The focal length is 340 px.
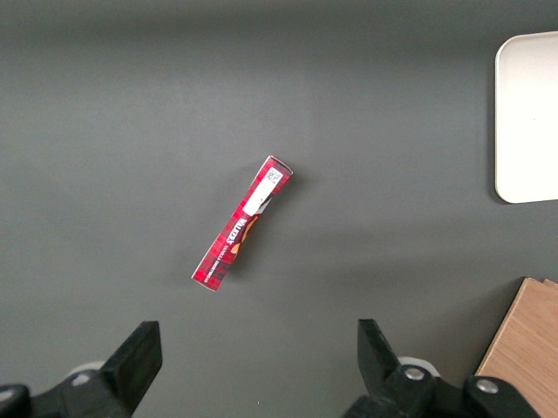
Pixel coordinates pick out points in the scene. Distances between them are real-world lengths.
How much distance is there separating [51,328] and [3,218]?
0.219 metres

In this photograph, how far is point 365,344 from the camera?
124mm

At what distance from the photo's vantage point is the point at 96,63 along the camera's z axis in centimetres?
52.5

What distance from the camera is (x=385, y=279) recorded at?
588 millimetres

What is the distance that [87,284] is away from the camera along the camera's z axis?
1.920 ft

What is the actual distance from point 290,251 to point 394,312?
21.7 cm

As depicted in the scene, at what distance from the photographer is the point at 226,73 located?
20.80 inches

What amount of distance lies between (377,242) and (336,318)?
0.155 metres

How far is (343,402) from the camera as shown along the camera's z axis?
0.644m

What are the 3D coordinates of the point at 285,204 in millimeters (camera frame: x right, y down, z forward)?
(7, -16, 563)

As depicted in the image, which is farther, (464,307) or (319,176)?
(464,307)

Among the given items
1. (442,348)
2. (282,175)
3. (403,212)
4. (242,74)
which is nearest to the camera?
(282,175)

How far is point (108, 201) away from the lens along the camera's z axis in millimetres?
562

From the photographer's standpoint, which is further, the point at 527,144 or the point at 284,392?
the point at 284,392

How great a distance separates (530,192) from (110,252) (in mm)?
716

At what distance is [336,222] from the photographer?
56.9 centimetres

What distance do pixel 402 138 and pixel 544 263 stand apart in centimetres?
33.7

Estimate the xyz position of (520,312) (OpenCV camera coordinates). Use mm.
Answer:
(404, 167, 568)

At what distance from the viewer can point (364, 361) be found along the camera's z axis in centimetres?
12.5

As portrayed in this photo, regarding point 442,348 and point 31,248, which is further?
point 442,348

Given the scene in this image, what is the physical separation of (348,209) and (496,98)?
293 mm

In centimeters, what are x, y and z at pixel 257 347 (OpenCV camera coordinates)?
(-4.3, 24.3, 60.8)

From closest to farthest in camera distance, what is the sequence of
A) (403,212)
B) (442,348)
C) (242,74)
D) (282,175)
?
(282,175)
(242,74)
(403,212)
(442,348)
